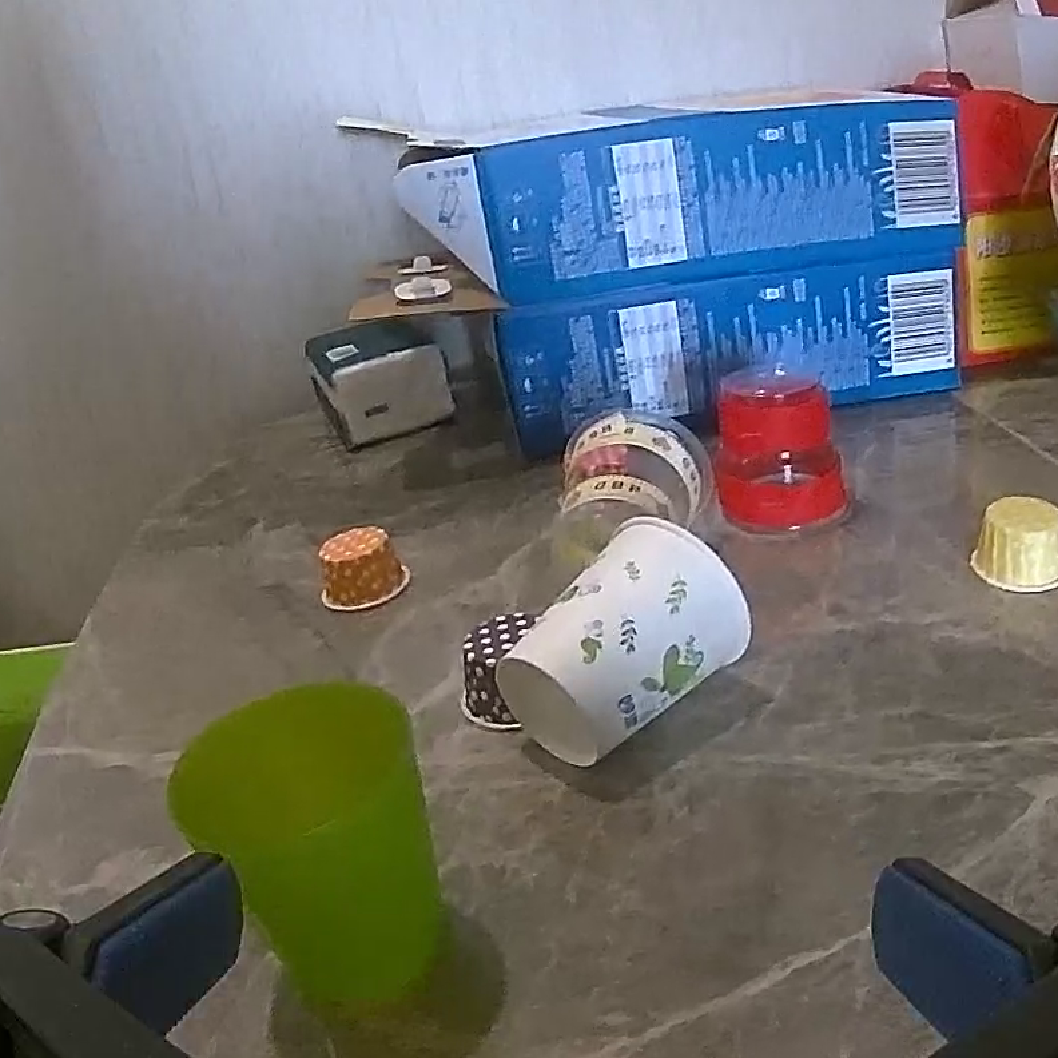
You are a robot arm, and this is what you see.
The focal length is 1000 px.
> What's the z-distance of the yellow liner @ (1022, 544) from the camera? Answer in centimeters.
approx. 42.9 centimeters
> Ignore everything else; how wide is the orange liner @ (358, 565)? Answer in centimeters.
approx. 4.6 centimeters
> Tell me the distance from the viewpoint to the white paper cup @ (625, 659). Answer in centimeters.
approx. 36.5 centimeters
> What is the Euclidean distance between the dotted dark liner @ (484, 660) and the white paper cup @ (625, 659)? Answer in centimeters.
approx. 7.1 centimeters
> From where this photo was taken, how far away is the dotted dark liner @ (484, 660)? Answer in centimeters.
approx. 41.0 centimeters
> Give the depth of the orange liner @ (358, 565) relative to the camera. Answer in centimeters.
approx. 52.2 centimeters
